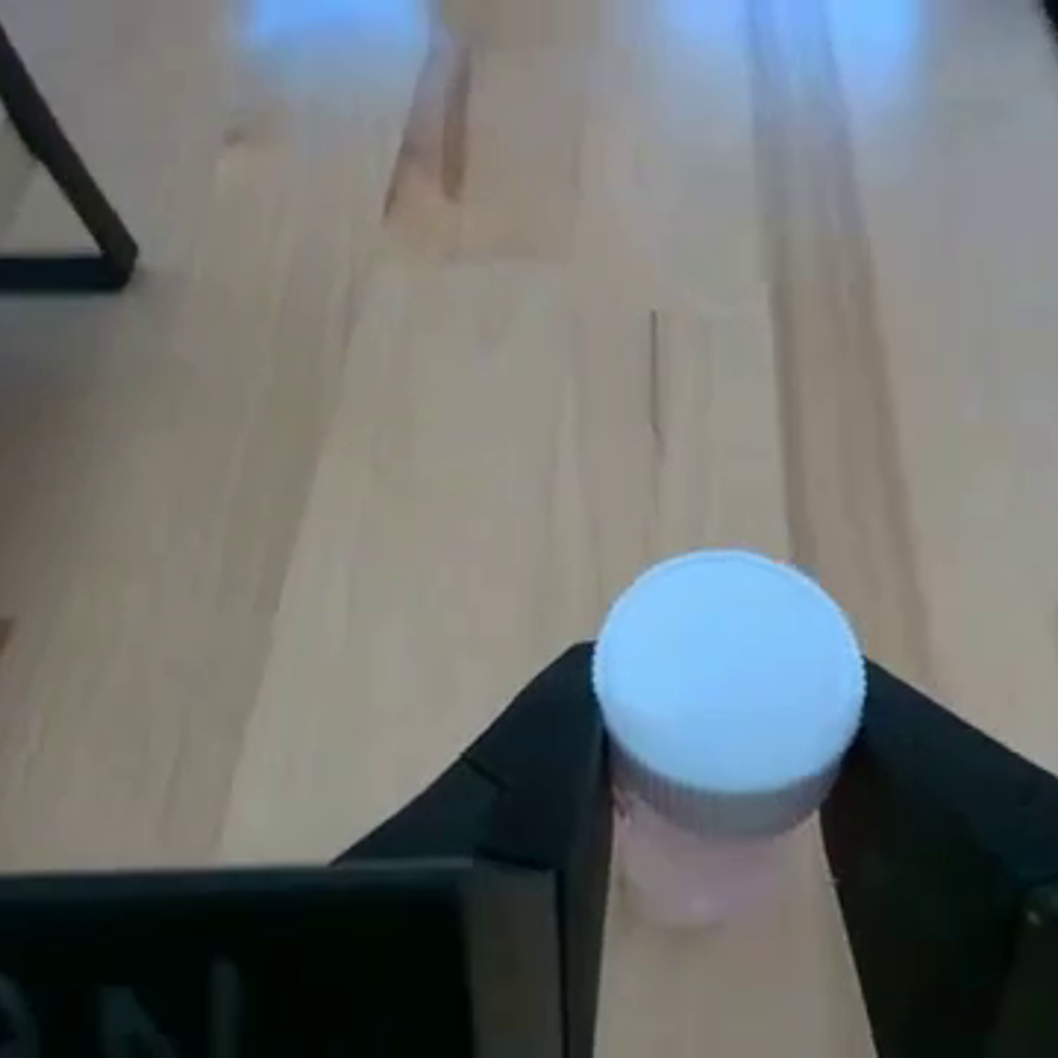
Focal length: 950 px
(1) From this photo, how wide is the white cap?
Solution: 1.0 inches
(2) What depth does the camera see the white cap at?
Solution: 3.6 inches
